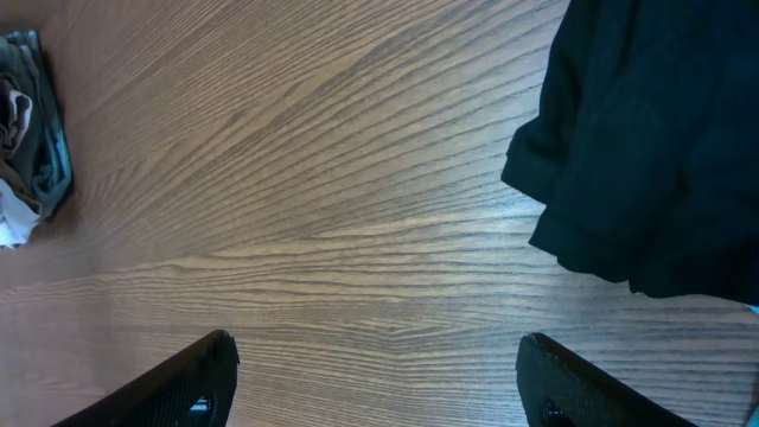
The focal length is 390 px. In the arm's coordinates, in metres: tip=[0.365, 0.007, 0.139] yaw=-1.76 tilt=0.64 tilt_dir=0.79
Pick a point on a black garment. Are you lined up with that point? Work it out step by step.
Black garment: at (633, 154)
Spot straight below the gripper: (512, 254)
Error right in the image ≈ 0.055 m
Error up in the image ≈ 0.054 m
Image right, in the arm's axes = (cos(yaw), sin(yaw)) = (cos(-1.76), sin(-1.76)) = (-0.188, -0.982)
Image up, in the arm's axes = (-sin(yaw), cos(yaw)) = (0.982, -0.188)
Move = error right * image right + error up * image up = 0.055 * (-0.188, -0.982) + 0.054 * (0.982, -0.188) = (0.043, -0.064) m
Goal = tip + move = (0.365, 0.007) + (0.043, -0.064) = (0.408, -0.057) m
Length of the move = sqrt(0.043^2 + (-0.064)^2) = 0.077 m
Lined up (within 0.02 m)? 0.077 >= 0.02, so no
